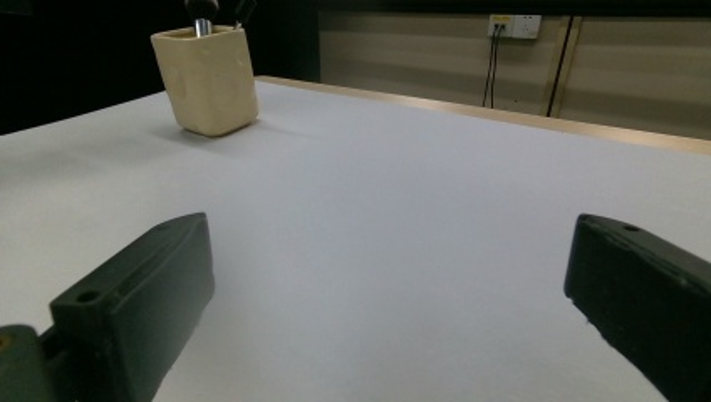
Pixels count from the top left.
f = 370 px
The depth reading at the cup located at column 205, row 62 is 38 cm.
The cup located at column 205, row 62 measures 10 cm across.
